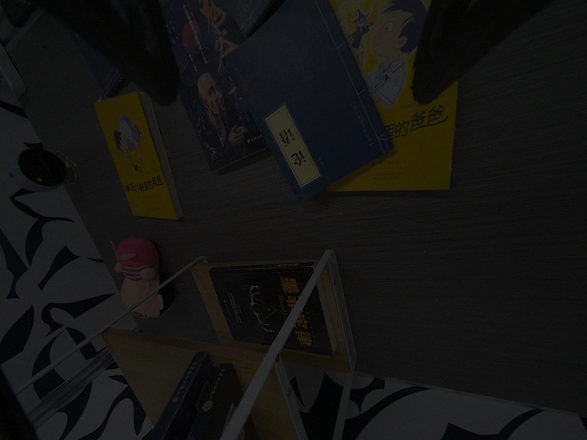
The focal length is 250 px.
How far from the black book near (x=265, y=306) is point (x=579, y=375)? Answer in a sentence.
distance from point (x=579, y=375) to the black book near (x=265, y=306) is roughly 42.6 centimetres
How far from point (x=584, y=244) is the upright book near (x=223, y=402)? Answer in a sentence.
Taking depth into account, the upright book near (x=223, y=402) and point (x=584, y=244) are 38.8 centimetres apart.
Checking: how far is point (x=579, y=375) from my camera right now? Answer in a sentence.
The range from the camera to point (x=579, y=375) is 29.5 centimetres.
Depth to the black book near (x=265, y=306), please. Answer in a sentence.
Relative to the camera, the black book near (x=265, y=306) sits at a depth of 41.3 centimetres.
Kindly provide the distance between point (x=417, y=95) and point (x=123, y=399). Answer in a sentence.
Measured point to point, point (x=417, y=95) and point (x=123, y=399) are 83.6 centimetres apart.
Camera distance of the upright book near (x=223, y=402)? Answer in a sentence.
The distance between the camera and the upright book near (x=223, y=402) comes out to 20.6 centimetres.
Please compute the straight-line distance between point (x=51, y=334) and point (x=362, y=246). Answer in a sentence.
distance from point (x=51, y=334) to point (x=362, y=246) is roughly 83.6 centimetres
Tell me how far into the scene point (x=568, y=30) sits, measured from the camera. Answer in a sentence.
From where the picture was taken, point (x=568, y=30) is about 21.3 centimetres away.
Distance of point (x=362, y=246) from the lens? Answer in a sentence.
The depth of point (x=362, y=246) is 36.0 centimetres.
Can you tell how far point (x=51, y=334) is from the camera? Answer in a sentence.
From the lens, point (x=51, y=334) is about 65.0 centimetres away.
